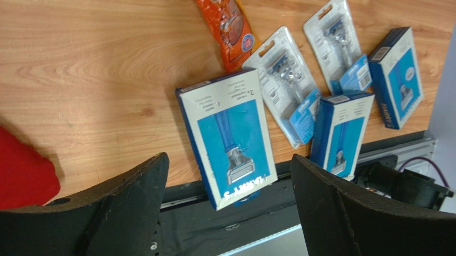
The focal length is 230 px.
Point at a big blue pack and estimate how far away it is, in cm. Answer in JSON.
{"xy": [221, 102], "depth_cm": 30.8}
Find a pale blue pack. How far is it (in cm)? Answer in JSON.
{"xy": [344, 109], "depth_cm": 38.8}
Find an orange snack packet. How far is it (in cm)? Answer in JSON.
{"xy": [223, 14], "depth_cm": 28.4}
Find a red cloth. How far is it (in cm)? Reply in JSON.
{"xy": [29, 180], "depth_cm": 24.3}
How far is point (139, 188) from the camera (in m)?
0.100
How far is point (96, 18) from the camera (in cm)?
25.3
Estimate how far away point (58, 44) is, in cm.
24.4
